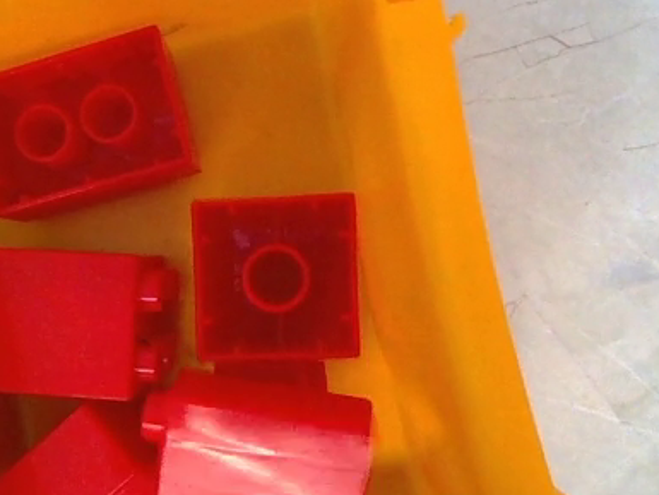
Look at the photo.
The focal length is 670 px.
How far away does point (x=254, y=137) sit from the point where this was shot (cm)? Close to 17.0 cm.
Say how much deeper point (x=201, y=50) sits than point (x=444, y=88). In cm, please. Point (x=201, y=50) is farther by 6.9 cm.
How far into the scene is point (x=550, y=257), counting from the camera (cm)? Looks like 17.7 cm.
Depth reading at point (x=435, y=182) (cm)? I'd estimate 10.0 cm.
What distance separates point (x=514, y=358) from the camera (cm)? Roughly 10.0 cm from the viewpoint.
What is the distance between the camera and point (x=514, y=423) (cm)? Around 10.0 cm.
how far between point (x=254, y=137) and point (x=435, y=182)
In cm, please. roughly 8.0 cm
